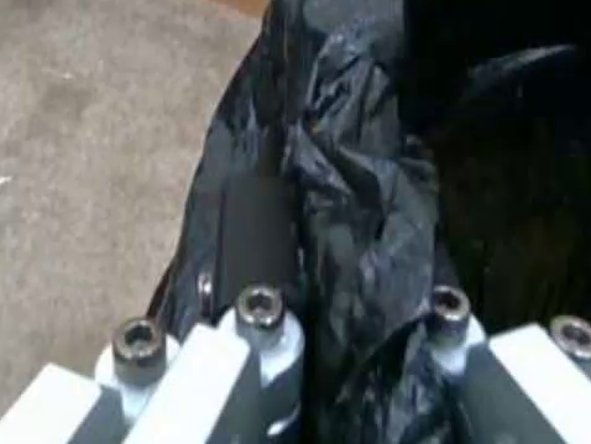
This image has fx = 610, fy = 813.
Operator: Camera-to-point at column 298, row 179 range (mm)?
Robot: Approximately 113 millimeters.
Operator: Give me the range from the camera to the folded black bag at column 531, row 32. (in mm)
Robot: Estimated at 199 millimeters.
Operator: Which has the larger distance to the camera, the point at column 5, row 186 or the point at column 334, row 224?
Robot: The point at column 5, row 186 sits farther back.
Operator: How much larger is the depth of the point at column 76, row 324 than that of the point at column 417, row 330 (mm)?
Robot: 372 millimeters behind.
Operator: Find the depth of the point at column 109, row 26. (in mm)
Robot: Depth: 691 millimeters.
